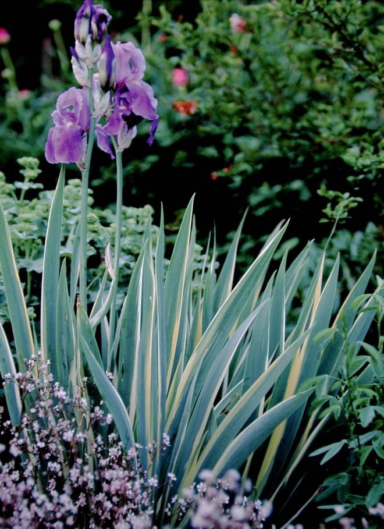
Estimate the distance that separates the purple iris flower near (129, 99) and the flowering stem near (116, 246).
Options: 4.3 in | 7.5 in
7.5 in
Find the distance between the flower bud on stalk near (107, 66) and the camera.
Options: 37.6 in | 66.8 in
37.6 in
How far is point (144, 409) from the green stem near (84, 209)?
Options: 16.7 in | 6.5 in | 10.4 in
10.4 in
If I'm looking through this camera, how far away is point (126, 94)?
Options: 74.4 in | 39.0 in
39.0 in
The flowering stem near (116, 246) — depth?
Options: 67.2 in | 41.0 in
41.0 in
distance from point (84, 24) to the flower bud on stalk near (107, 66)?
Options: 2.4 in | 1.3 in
2.4 in
